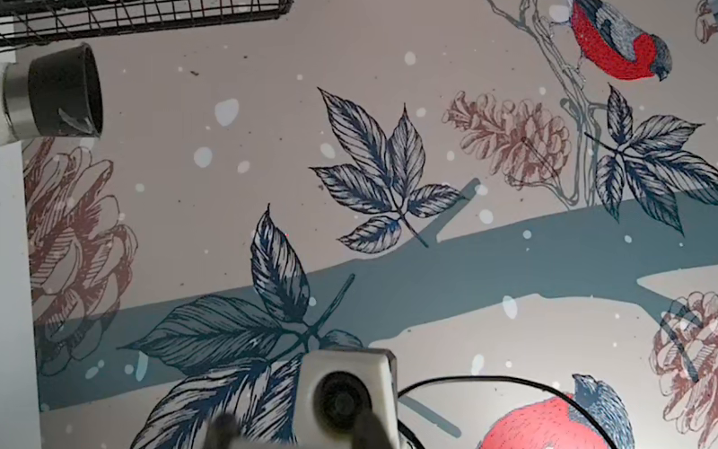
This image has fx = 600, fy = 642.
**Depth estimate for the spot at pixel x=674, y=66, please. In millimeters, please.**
The estimated depth of the spot at pixel x=674, y=66 from the camera is 867 mm.

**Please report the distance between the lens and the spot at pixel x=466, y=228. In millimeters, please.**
From the viewpoint of this photo, the spot at pixel x=466, y=228 is 799 mm away.

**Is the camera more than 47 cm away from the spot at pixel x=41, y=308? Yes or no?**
yes

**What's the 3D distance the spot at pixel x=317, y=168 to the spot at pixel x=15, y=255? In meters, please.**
The Euclidean distance from the spot at pixel x=317, y=168 to the spot at pixel x=15, y=255 measures 0.352 m.

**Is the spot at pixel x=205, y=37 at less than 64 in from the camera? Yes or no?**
yes

